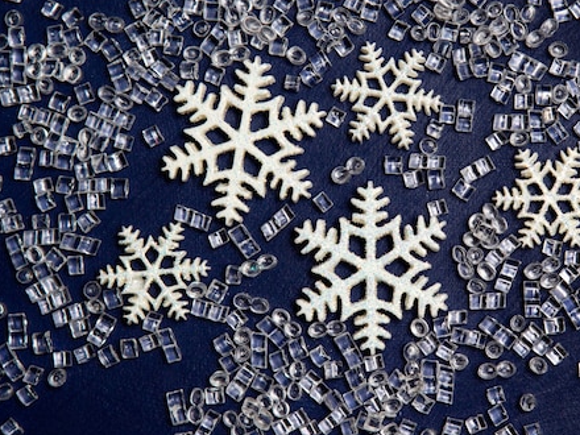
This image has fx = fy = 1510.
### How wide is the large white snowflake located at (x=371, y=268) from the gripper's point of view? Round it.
2cm.

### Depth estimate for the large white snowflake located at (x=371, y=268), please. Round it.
20cm.

